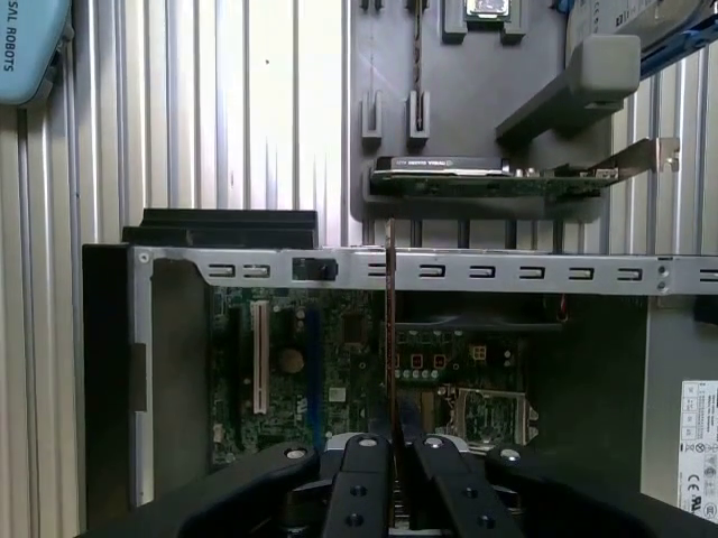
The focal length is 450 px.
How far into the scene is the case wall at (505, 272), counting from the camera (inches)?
7.6 in
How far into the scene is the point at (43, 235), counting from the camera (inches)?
14.0 in
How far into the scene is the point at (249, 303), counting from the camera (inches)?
13.7 in
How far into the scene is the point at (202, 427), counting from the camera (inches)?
13.4 in
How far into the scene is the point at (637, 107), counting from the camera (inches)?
14.2 in
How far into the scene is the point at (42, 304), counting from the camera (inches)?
14.0 in
